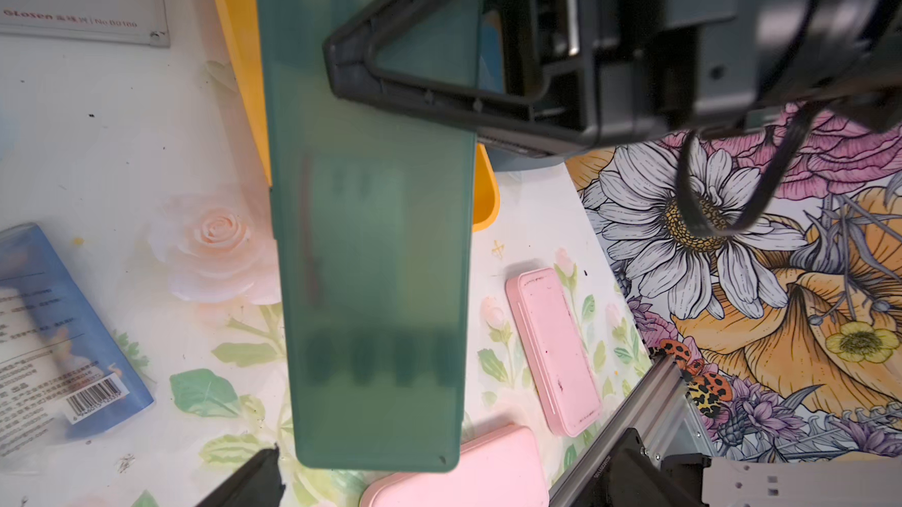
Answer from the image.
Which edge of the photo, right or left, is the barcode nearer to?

left

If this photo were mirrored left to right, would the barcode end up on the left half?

no

